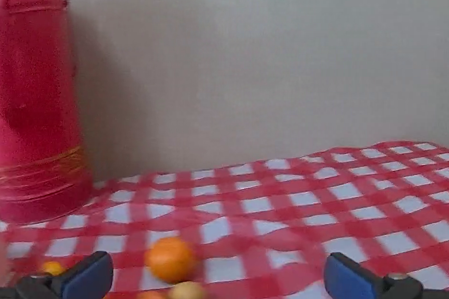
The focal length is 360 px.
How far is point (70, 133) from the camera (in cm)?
43.3
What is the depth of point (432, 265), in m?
0.259
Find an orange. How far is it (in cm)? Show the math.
Position in the image: (171, 260)
Edge pixels: (152, 273), (190, 248)
Size in the image = √((190 - 152)² + (273 - 248)²) = 45 px
True size ≈ 3.7 cm
Depth = focal length · true size / size in the image = 360 · 3.7 / 45 = 29.6 cm
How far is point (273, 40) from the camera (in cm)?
52.2
